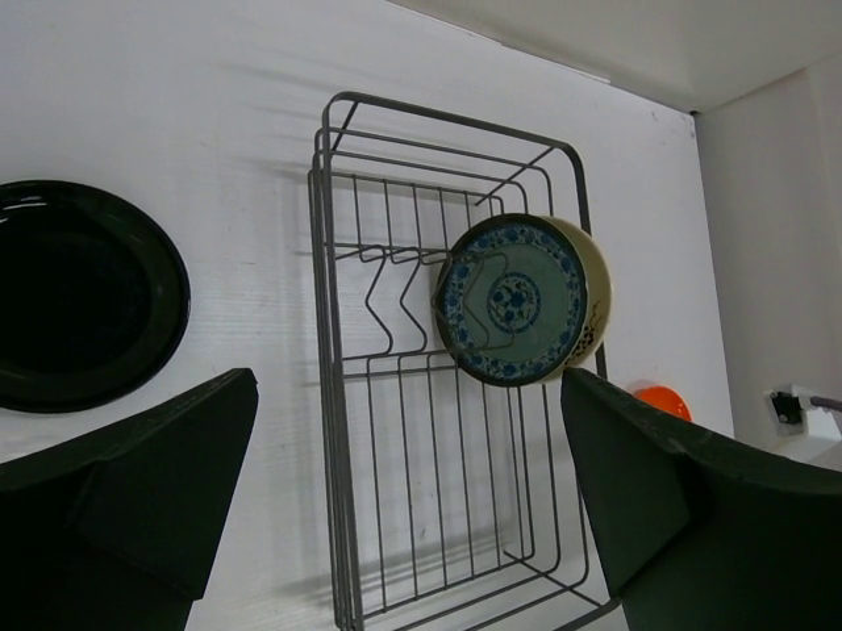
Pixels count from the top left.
<question>What is the lateral distance, with direction, from the gripper tips to the dish rack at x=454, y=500? Roughly is fine.</question>
<answer>Right by 0.03 meters.</answer>
<question>What's the left-right separation from the fingertips to the black plate at x=95, y=285? Roughly is fine.</question>
<answer>Left by 0.22 meters.</answer>
<question>Does the teal patterned plate at x=509, y=301 lie left or right of the jaws?</question>
<answer>Right.</answer>
<question>How far to go forward till I'm level with the teal patterned plate at x=509, y=301? Roughly is fine.</question>
<answer>0.22 meters.</answer>
